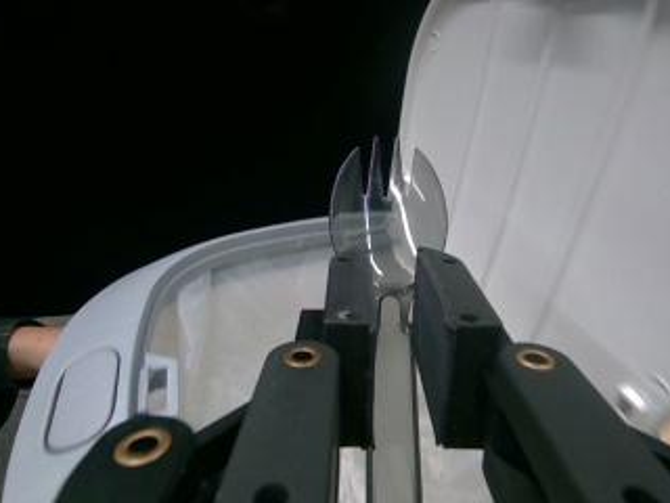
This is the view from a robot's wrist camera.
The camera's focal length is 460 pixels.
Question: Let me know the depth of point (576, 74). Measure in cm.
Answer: 12.8 cm

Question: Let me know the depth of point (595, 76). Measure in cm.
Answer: 12.2 cm

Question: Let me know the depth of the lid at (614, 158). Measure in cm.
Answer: 11.9 cm

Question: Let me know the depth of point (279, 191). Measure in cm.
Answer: 115.5 cm

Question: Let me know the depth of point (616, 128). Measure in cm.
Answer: 11.8 cm

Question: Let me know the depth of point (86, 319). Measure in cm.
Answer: 18.9 cm

